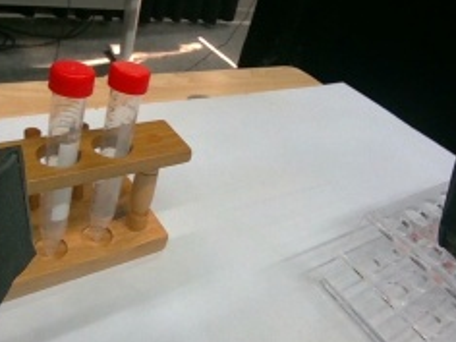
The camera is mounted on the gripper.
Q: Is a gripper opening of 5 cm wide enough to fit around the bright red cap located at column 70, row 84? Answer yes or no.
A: Yes.
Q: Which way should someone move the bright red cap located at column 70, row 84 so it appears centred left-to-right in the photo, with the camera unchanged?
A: right
